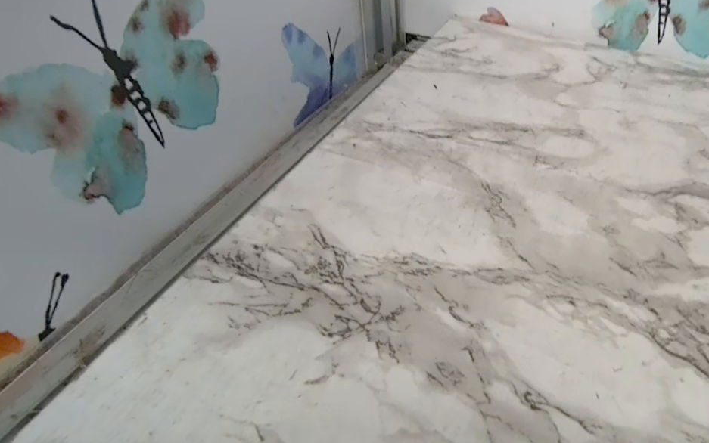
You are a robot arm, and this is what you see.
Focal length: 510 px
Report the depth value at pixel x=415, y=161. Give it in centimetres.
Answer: Approx. 32.8 centimetres
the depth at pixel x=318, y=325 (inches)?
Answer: Approx. 9.5 inches
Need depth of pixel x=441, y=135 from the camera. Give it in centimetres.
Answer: Approx. 35.0 centimetres
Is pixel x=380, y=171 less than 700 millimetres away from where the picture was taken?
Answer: Yes
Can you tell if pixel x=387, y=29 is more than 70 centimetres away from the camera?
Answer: No
